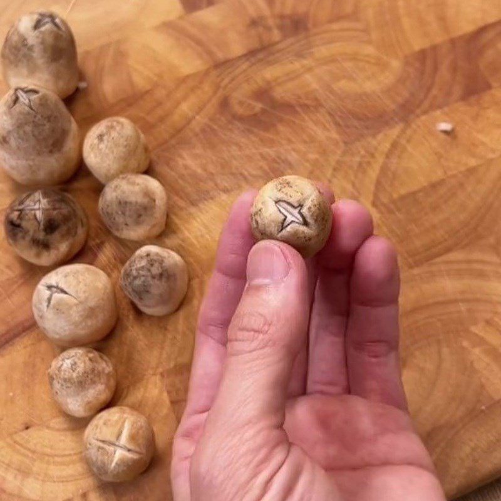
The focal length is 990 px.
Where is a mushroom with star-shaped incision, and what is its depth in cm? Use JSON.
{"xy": [75, 305], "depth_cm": 39.1}
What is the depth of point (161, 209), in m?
0.41
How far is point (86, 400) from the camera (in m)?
0.39
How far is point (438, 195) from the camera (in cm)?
42.1
